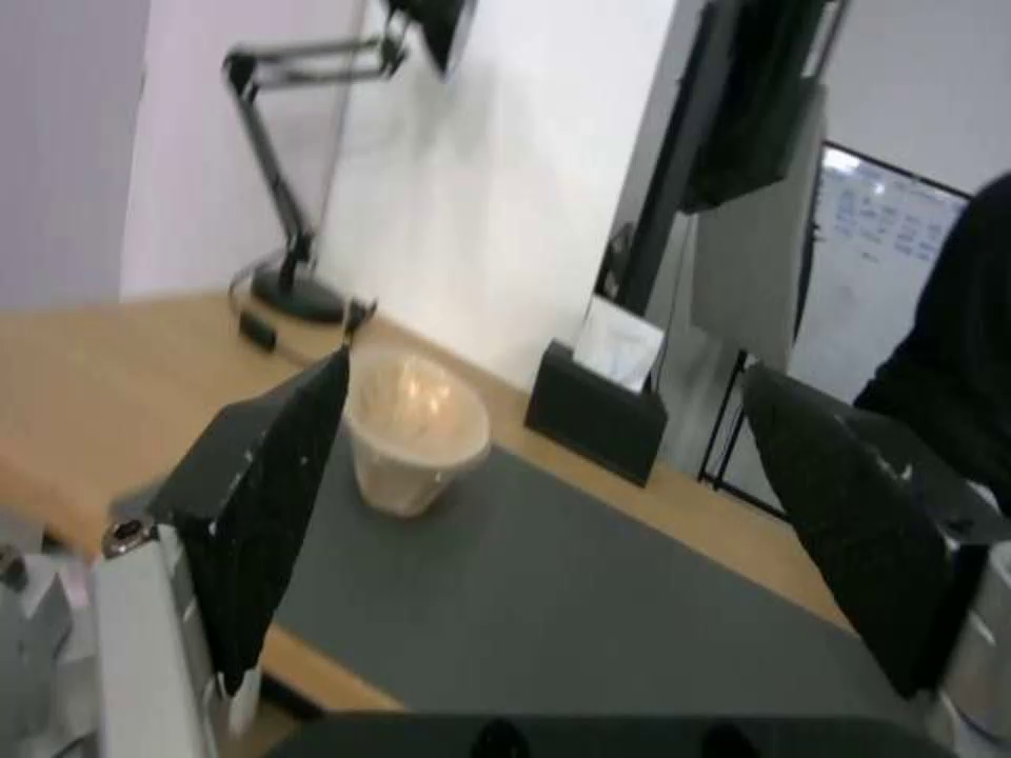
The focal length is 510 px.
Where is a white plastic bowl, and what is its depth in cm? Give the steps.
Location: (416, 419)
Edge pixels: (417, 355), (417, 514)
Apparent size = 514 − 355 = 159 px
True size ≈ 16.9 cm
Distance = focal length × true size / apparent size = 510 × 16.9 / 159 = 54.2 cm
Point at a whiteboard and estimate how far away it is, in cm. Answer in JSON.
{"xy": [886, 219], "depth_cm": 238.0}
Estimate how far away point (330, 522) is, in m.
0.420
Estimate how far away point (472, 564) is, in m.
0.448
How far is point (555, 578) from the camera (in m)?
0.477
